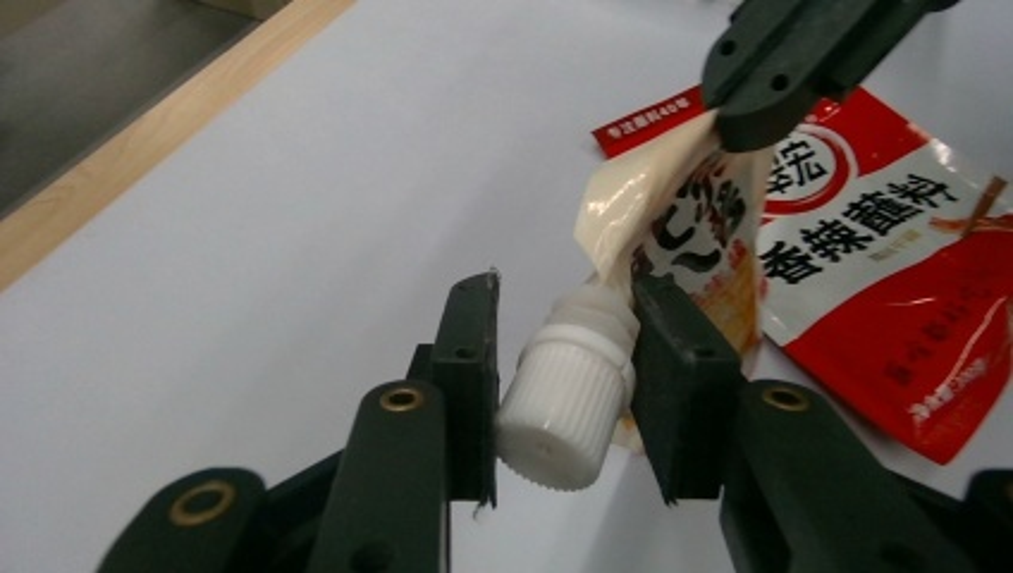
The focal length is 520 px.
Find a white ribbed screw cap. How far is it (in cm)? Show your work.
Location: (572, 387)
Edge pixels: (521, 364), (624, 408)
Span in the image = sqrt((624 - 521)**2 + (408 - 364)**2) = 112 px
Actual span ~ 1.8 cm
Distance from the camera = focal length * actual span / span in the image = 520 * 1.8 / 112 = 8.4 cm
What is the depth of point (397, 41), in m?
0.385
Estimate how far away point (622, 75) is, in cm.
34.2
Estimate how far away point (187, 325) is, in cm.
26.4
